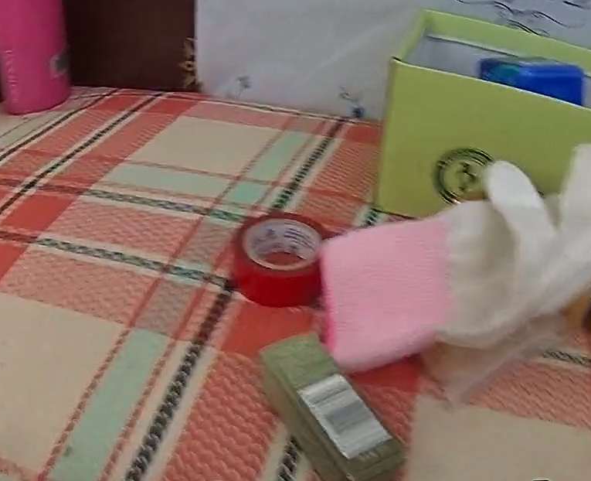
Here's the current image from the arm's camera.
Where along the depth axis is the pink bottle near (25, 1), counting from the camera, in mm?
400 mm

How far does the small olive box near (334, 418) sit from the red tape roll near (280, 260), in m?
0.095 m

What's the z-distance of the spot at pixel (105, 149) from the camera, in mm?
369 mm

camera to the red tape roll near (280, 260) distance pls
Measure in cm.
25.9 cm

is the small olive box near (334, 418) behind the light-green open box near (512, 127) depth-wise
nope

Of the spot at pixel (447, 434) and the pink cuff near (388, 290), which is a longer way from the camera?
the pink cuff near (388, 290)

